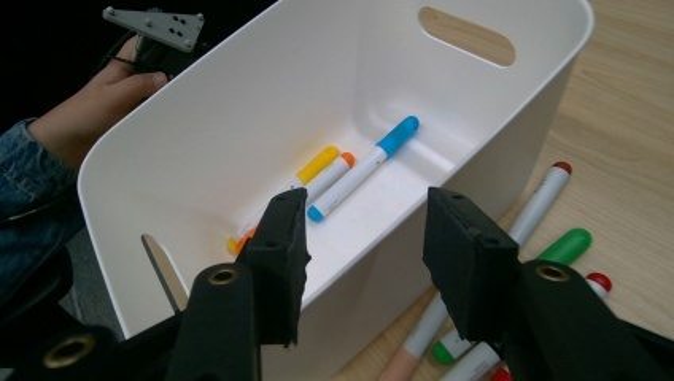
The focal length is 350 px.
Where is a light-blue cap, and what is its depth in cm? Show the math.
Location: (396, 138)
Edge pixels: (383, 150), (417, 119)
Size in the image = √((417 - 383)² + (150 - 119)²) = 46 px
Real size ≈ 4.2 cm
Depth = focal length × real size / size in the image = 350 × 4.2 / 46 = 32.0 cm
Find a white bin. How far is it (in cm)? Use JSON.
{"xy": [331, 67], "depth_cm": 29.6}
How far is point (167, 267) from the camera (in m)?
0.219
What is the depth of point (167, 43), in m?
0.320
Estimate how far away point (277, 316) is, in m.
0.074
